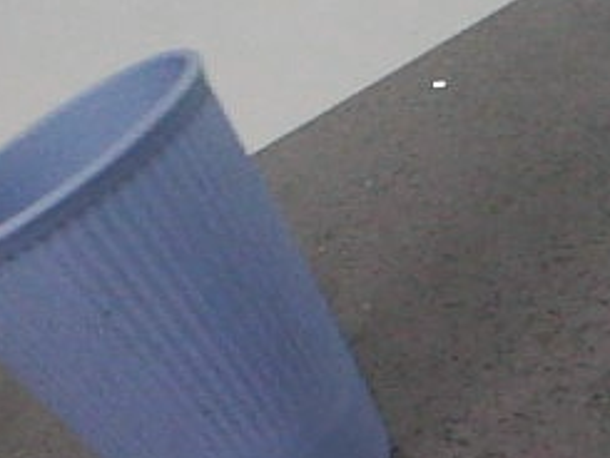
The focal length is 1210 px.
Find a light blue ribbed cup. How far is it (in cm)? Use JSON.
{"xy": [118, 257], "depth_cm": 23.4}
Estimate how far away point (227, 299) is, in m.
0.244
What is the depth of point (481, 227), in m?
0.382
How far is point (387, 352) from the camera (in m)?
0.348
